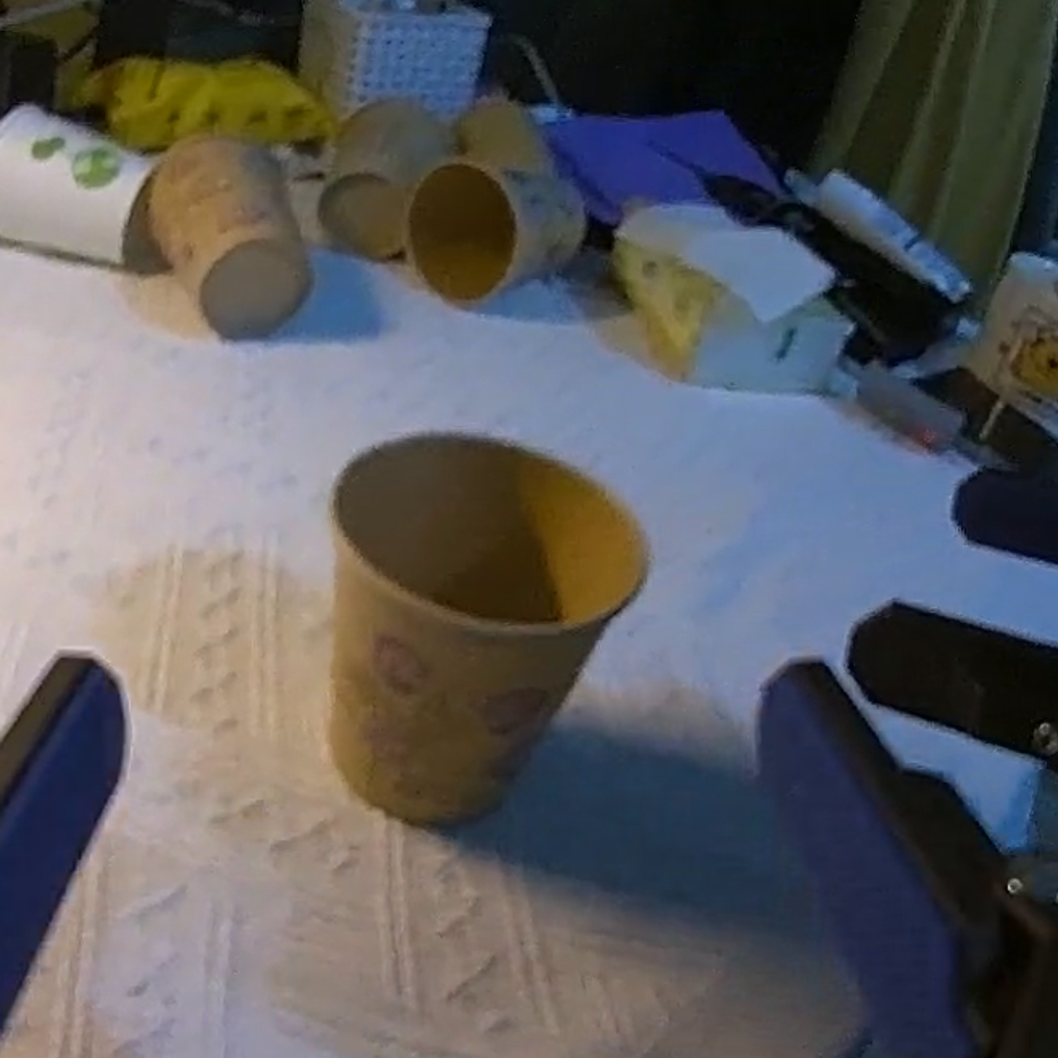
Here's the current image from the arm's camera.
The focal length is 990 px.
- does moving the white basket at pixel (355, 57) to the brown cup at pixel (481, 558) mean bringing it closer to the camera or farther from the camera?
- Closer
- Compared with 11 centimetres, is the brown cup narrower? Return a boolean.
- True
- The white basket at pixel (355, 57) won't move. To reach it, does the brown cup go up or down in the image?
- Up
